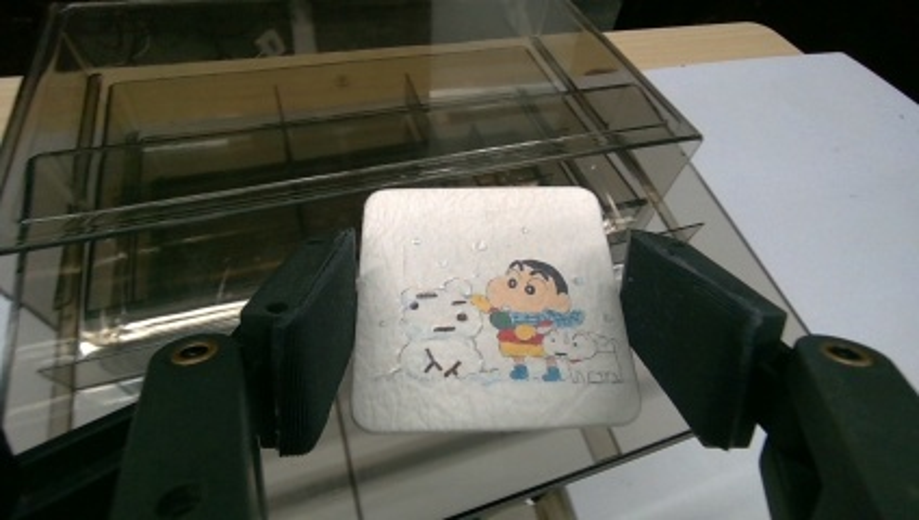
More than 2.1 centimeters wide: is that true of the small square white card? -> yes
